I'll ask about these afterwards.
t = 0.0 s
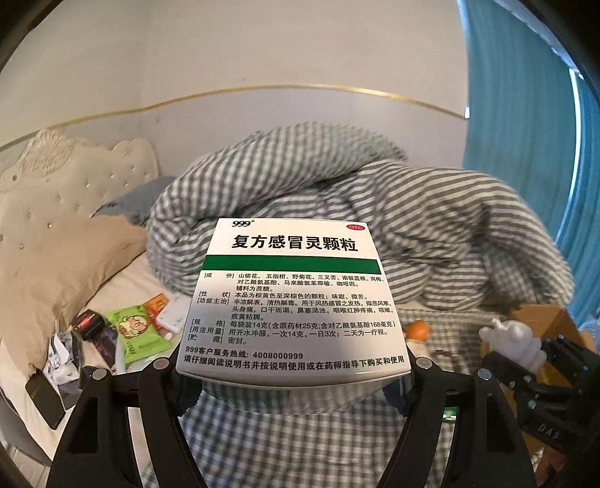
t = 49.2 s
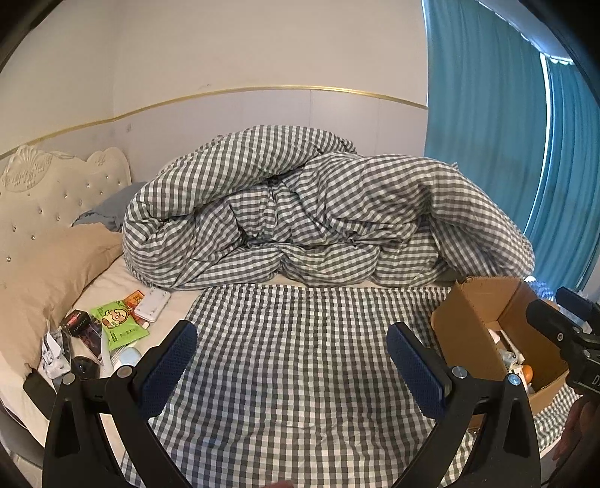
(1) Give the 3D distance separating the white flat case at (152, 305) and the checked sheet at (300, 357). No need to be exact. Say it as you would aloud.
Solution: thirty-eight centimetres
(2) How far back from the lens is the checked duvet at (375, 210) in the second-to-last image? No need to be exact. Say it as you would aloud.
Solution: forty-five centimetres
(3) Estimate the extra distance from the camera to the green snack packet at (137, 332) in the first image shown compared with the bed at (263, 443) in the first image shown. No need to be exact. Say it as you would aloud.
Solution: ten centimetres
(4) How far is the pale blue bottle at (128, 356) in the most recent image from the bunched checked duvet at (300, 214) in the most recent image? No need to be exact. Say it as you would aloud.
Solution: fifty-one centimetres
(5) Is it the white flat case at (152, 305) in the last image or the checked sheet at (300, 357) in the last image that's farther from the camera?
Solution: the white flat case
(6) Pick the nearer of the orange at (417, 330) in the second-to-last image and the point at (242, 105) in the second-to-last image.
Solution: the orange at (417, 330) in the second-to-last image
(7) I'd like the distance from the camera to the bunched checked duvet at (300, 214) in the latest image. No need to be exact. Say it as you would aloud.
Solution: fifty-five centimetres
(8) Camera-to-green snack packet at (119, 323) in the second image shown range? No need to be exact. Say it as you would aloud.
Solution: forty centimetres
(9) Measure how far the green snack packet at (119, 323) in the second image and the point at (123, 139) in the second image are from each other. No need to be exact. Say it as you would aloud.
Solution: one hundred forty-five centimetres
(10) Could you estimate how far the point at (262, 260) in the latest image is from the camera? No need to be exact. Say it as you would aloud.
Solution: fifty-six centimetres
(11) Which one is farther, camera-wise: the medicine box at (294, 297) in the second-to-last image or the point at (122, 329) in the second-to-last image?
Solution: the point at (122, 329) in the second-to-last image
